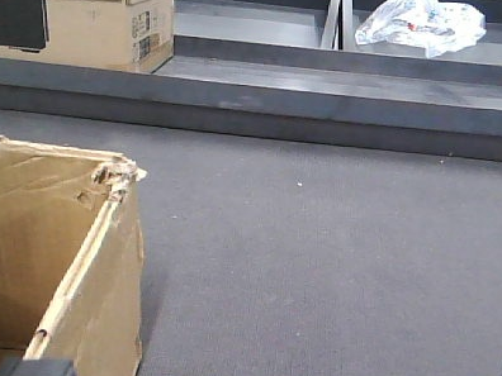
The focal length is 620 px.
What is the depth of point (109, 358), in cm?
40.2
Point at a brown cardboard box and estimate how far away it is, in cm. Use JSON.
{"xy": [12, 241], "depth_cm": 45.8}
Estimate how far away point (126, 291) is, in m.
0.427
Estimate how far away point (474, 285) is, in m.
0.647
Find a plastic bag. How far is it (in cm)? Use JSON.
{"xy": [412, 19], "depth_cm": 158.5}
